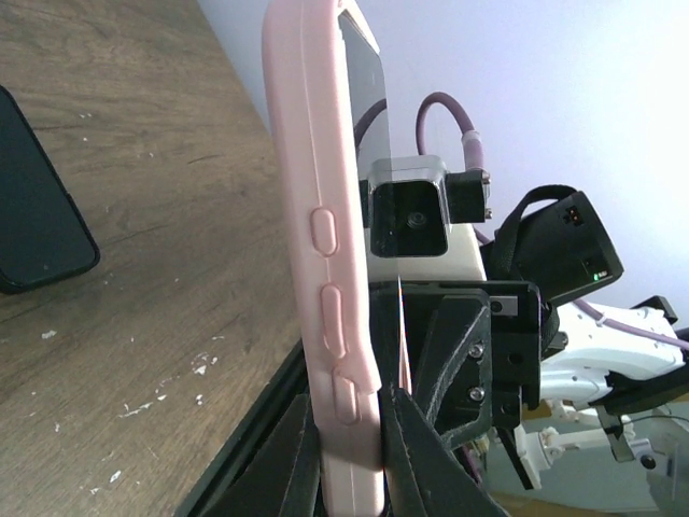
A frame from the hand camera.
i need the depth for the surface at 70,361
a) 284 millimetres b) 507 millimetres c) 159 millimetres d) 89 millimetres
Answer:
a
i need the depth for the surface at 610,51
a) 267 millimetres b) 572 millimetres
Answer:
b
i need the depth for the surface at 0,392
a) 80 millimetres b) 425 millimetres c) 244 millimetres d) 140 millimetres
Answer:
c
i need the depth for the surface at 443,126
a) 666 millimetres b) 348 millimetres
Answer:
a
i need the depth for the surface at 159,195
a) 1405 millimetres b) 938 millimetres c) 627 millimetres d) 418 millimetres
Answer:
d
